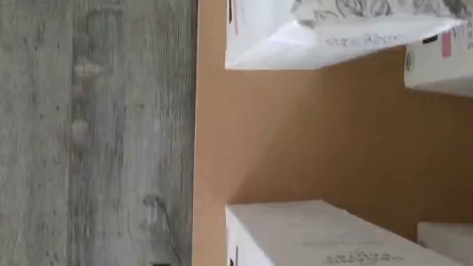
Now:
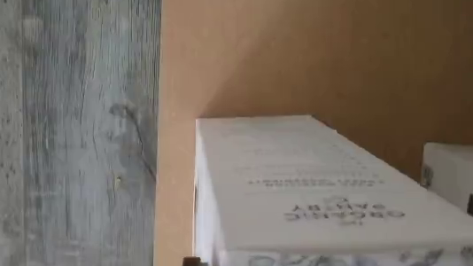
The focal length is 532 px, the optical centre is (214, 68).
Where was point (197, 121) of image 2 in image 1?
[226, 206]
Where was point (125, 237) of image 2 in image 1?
out of view
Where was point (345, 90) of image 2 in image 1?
[349, 178]
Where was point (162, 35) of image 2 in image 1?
[196, 134]
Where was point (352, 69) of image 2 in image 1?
[353, 160]
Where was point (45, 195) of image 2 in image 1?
out of view
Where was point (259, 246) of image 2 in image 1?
out of view
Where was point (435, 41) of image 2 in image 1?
[418, 135]
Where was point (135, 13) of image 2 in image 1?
[166, 116]
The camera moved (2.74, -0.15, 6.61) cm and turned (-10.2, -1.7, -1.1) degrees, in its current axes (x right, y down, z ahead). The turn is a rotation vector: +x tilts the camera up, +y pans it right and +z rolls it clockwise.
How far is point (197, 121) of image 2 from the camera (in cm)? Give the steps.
Match in image 1: (226, 206)
Lens distortion: small
With the camera's turn undone = (226, 206) rotated by (10.2, 1.7, 1.1) degrees = (240, 109)
Disparity in x = 240 − 197 = 43 px
Pixels from centre = 240 − 214 = 26 px
Depth = (focal length × move right − pixels from centre × move ahead) / disparity = (532 × 2.74 − 26 × 6.61) / 43 = (1457.68 − 171.86) / 43 = 1285.82 / 43 = 29.9 cm
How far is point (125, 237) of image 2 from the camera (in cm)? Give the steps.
Match in image 1: out of view, so can't triangulate
Depth by eye ≈ 37.3 cm
